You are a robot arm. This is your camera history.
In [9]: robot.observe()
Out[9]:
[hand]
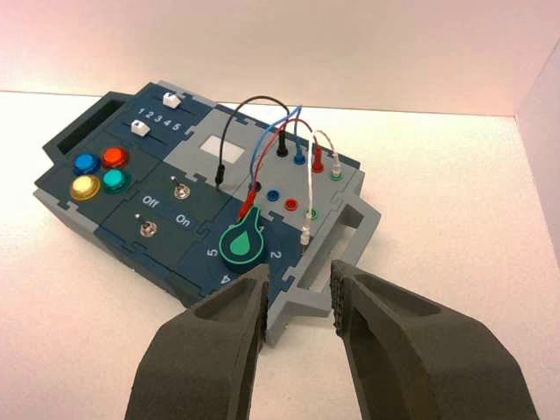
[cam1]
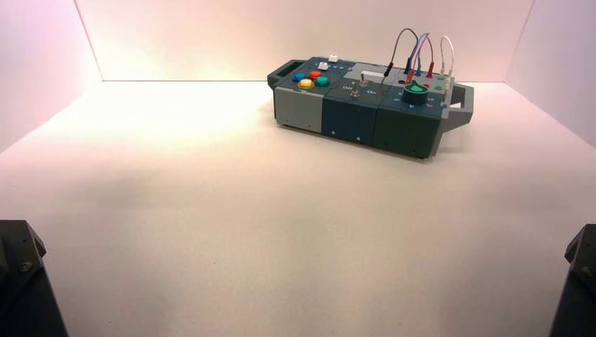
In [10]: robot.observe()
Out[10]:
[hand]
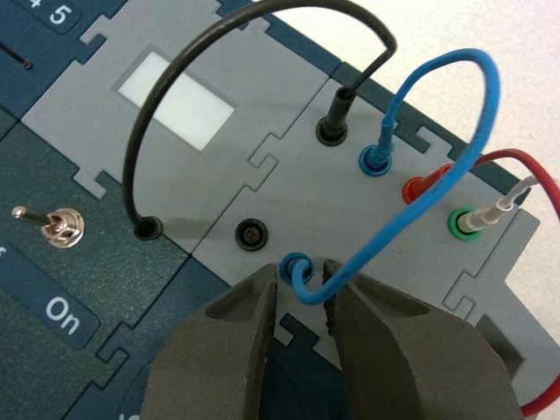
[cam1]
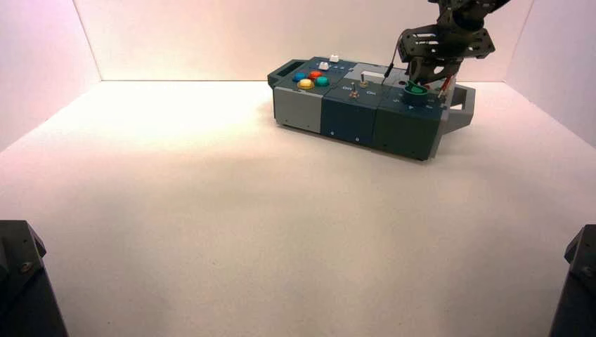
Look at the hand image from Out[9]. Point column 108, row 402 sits 375 millimetres from the camera.
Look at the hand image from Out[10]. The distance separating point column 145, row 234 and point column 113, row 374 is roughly 70 millimetres.
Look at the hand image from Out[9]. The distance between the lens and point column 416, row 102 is 557 millimetres.
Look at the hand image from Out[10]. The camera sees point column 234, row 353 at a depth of 73 millimetres.
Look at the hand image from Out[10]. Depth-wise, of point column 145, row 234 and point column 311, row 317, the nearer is point column 145, row 234.
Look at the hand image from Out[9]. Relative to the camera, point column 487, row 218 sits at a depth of 468 millimetres.
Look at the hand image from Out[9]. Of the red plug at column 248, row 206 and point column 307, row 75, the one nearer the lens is the red plug at column 248, row 206.
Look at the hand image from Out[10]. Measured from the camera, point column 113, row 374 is 146 millimetres away.
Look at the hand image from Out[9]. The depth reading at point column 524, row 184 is 493 millimetres.
